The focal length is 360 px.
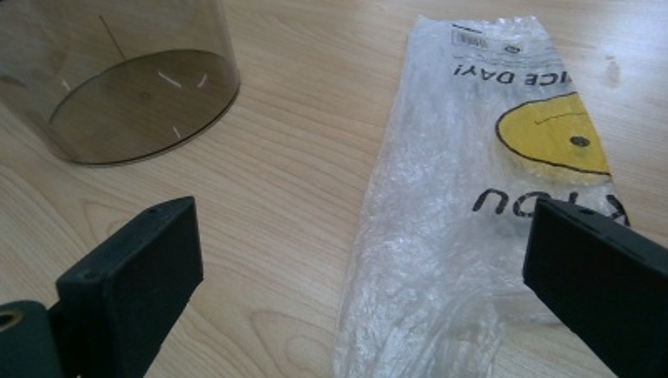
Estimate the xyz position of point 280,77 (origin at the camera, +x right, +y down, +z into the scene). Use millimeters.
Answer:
(-40, -84, 272)

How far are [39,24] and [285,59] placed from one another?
0.163m

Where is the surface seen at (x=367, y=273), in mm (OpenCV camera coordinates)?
(14, 37, 156)

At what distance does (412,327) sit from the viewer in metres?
0.137

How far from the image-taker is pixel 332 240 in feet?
0.564

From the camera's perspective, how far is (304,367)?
13.6 cm

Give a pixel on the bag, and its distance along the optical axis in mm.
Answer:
[478,198], 175 mm

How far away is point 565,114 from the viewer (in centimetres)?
20.8

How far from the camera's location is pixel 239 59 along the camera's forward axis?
297 mm

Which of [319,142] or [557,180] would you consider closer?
[557,180]

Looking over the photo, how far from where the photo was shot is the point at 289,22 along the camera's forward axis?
33.4cm

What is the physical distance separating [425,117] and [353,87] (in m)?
0.060

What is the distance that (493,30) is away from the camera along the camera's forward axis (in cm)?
28.9

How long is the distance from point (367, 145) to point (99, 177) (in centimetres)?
16.3

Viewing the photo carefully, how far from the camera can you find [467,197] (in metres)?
0.177

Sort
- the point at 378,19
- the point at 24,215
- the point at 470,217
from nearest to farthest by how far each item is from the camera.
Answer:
the point at 470,217 < the point at 24,215 < the point at 378,19

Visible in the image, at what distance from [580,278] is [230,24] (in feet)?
1.161

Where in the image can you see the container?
(119, 77)

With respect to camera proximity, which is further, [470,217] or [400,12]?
[400,12]
